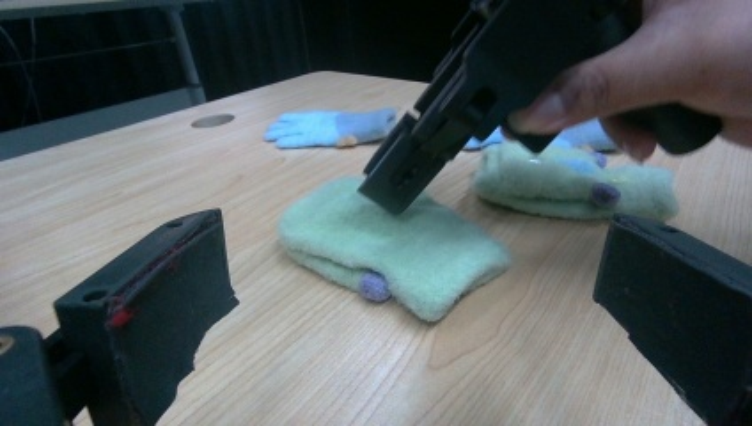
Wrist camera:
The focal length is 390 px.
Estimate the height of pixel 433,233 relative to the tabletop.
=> It's 0.8in up.
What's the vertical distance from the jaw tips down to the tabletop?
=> I'd estimate 2.6in.
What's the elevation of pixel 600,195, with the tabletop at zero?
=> It's 0.6in up.
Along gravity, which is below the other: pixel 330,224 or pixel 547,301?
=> Pixel 547,301 is lower.
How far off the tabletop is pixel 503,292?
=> Its height is 0.0in.
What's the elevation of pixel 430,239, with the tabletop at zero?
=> Its height is 0.8in.
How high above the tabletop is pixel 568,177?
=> It's 0.9in up.
